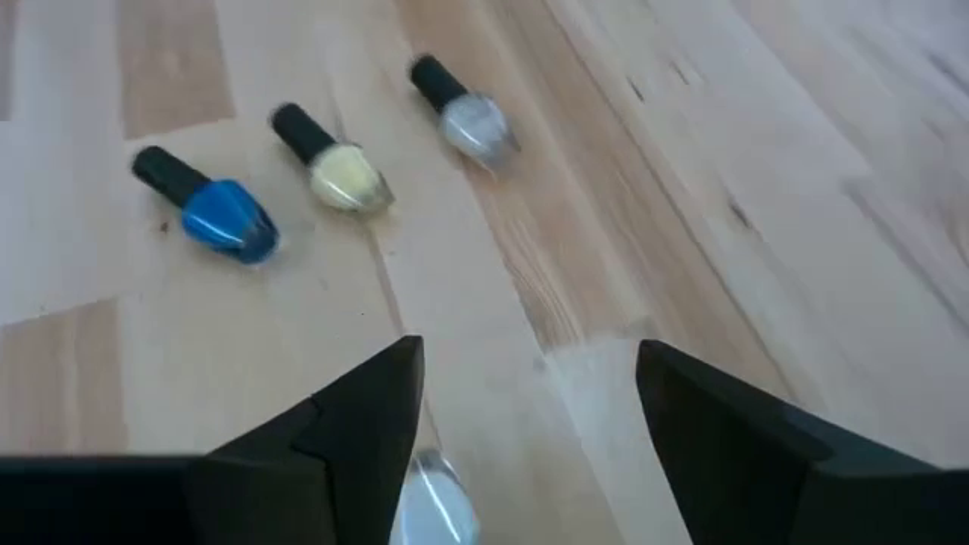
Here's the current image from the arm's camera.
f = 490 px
<question>To shift a digital zoom from framing the dark cap seen at x=432, y=77 to framing the nail polish bottle seen at x=227, y=221, which horizontal direction must the view pan in the image, left or right?</question>
<answer>Left.</answer>
<question>In a list sorted by decreasing x-coordinate, would an object exactly at the image centre come before or after the nail polish bottle seen at x=227, y=221?</question>
<answer>Before.</answer>
<question>Scanning the photo from top to bottom, do you reach the dark cap seen at x=432, y=77 before the nail polish bottle seen at x=227, y=221?</question>
<answer>Yes.</answer>
